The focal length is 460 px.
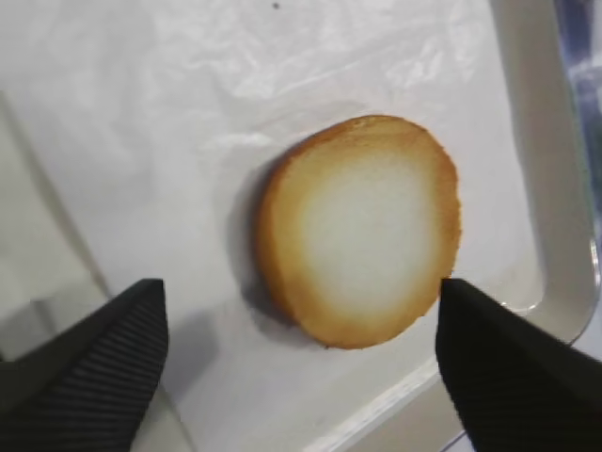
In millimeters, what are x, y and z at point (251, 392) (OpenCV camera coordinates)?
(-21, 77, 191)

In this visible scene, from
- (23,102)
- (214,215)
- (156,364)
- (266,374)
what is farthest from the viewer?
(266,374)

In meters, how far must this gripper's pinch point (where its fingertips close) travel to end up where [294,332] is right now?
0.079

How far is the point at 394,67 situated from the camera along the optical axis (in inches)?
7.78

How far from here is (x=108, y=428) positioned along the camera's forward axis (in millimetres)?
86

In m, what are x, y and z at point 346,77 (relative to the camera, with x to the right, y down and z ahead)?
(0.018, -0.052, 0.188)

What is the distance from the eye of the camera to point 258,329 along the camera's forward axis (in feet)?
0.615

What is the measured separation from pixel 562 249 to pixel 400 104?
0.131 metres

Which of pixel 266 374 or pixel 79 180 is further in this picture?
pixel 266 374

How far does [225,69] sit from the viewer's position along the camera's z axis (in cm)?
16.5

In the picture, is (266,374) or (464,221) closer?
(266,374)

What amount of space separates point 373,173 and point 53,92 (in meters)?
0.114

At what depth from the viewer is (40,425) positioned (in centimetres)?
6.3

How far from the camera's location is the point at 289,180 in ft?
0.540

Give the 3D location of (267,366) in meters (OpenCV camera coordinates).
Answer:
(-0.014, 0.067, 0.192)

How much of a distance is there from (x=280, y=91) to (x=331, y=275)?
0.240 ft

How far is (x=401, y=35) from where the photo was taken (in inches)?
7.75

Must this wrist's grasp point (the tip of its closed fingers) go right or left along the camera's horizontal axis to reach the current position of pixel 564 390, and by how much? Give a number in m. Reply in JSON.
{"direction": "right", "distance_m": 0.037}

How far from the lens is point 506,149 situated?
0.774 ft

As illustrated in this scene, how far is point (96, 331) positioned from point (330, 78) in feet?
0.432

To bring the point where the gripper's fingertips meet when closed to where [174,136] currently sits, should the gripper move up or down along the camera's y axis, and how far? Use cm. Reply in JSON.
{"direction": "up", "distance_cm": 5.2}

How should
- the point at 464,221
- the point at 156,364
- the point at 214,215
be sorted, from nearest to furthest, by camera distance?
the point at 156,364
the point at 214,215
the point at 464,221

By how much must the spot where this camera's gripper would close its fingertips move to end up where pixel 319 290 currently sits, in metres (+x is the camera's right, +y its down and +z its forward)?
(0.006, 0.005, 0.056)

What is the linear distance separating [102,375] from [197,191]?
9.0 centimetres

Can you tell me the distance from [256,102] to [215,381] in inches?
4.32

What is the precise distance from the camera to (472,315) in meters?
0.097

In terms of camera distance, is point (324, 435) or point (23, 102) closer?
point (23, 102)
